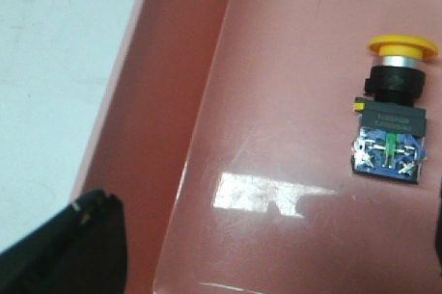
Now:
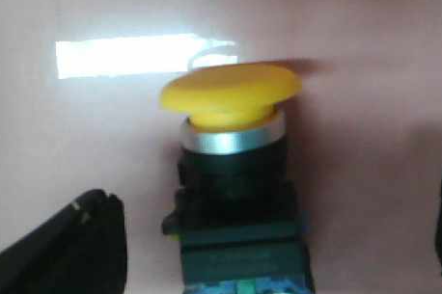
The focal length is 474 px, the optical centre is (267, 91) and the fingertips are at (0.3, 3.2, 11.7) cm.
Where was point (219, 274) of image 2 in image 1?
[380, 125]
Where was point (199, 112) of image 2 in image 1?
[386, 42]
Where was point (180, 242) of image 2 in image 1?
[364, 107]
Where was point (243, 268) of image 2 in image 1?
[393, 125]
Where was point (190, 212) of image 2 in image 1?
[367, 96]
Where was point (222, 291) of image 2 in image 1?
[379, 136]
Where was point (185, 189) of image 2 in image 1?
[367, 92]
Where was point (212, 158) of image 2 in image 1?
[387, 68]
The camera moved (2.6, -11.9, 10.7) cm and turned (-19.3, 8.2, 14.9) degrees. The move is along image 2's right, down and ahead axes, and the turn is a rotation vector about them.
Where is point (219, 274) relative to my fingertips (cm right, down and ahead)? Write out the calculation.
Same point in image 1: (380, 125)
Lens distortion: small
With the camera's turn undone = (380, 125) rotated by (19.3, -8.2, -14.9) degrees = (297, -58)
Shift in y = -58 - 274 = -332 px
Pixels from centre = -58 - 91 = -149 px
Depth = (focal length * move down - pixels from centre * move ahead) / shift = (474 * (-11.9) - (-149) * 10.7) / (-332) = (-5640.6 - (-1594.3)) / (-332) = -4046.3 / (-332) = 12.2 cm
Right of the camera = (x - centre x) * depth / focal length = (219 - 267) * 12.2 / 474 = -1.2 cm
Down from the camera = (y - centre y) * depth / focal length = (274 - 91) * 12.2 / 474 = 4.7 cm
Offset = (right, down, depth) - fingertips = (-1.2, 4.7, 12.2) - (0.3, 3.2, 11.7) = (-1.5, 1.5, 0.5) cm
Between the fingers? maybe
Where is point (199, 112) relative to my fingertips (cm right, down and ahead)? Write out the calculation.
Same point in image 1: (386, 42)
Lens distortion: small
With the camera's turn undone = (386, 42) rotated by (19.3, -8.2, -14.9) degrees = (285, -151)
Shift in y = -151 - 112 = -263 px
Pixels from centre = -151 - 91 = -242 px
Depth = (focal length * move down - pixels from centre * move ahead) / shift = (474 * (-11.9) - (-242) * 10.7) / (-263) = (-5640.6 - (-2589.4)) / (-263) = -3051.2 / (-263) = 11.6 cm
Right of the camera = (x - centre x) * depth / focal length = (199 - 267) * 11.6 / 474 = -1.7 cm
Down from the camera = (y - centre y) * depth / focal length = (112 - 91) * 11.6 / 474 = 0.5 cm
Offset = (right, down, depth) - fingertips = (-1.7, 0.5, 11.6) - (0.3, 3.2, 11.7) = (-2.0, -2.7, -0.1) cm
Between the fingers? no
